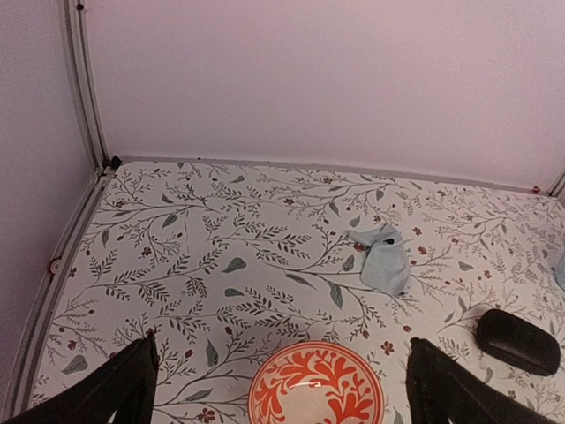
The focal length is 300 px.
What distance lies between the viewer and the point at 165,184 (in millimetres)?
458

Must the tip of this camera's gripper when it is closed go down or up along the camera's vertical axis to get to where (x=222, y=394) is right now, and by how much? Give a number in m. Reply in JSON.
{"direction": "down", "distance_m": 0.131}

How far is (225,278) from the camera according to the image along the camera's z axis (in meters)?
0.352

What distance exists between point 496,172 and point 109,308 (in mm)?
823

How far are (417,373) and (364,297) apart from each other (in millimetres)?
279

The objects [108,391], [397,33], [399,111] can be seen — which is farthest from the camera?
[399,111]

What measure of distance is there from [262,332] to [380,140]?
40.9cm

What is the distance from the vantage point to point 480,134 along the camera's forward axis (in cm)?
53.4

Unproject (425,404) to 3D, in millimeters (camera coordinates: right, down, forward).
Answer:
(49, 65, 77)

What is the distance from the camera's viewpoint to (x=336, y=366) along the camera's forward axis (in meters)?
0.252

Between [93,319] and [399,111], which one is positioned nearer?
[93,319]

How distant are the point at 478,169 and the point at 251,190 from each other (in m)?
0.534

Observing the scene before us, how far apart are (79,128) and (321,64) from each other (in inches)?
16.58

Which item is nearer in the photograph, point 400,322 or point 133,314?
point 133,314

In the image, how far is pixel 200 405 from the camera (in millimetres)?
241

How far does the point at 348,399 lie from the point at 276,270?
0.179 metres

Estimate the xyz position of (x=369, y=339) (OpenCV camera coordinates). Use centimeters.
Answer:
(10.2, 15.1, 31.2)

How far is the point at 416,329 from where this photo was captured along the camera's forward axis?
1.070 ft

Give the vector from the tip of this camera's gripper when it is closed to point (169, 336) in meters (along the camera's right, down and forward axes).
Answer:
(-0.118, 0.086, 0.195)

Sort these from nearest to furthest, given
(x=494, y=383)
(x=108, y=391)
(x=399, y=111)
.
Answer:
(x=108, y=391) → (x=494, y=383) → (x=399, y=111)

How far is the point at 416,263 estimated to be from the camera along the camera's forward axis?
1.317ft

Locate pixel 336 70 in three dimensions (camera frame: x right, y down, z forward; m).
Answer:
(0.091, -0.219, 0.441)

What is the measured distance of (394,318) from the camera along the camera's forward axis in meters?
0.335

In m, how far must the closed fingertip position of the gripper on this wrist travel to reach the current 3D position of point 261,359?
0.220

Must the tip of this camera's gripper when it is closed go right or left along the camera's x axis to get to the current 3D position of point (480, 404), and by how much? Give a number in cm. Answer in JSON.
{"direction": "right", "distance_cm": 4.9}

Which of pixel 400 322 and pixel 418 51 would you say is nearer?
pixel 400 322

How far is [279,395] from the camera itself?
0.797ft
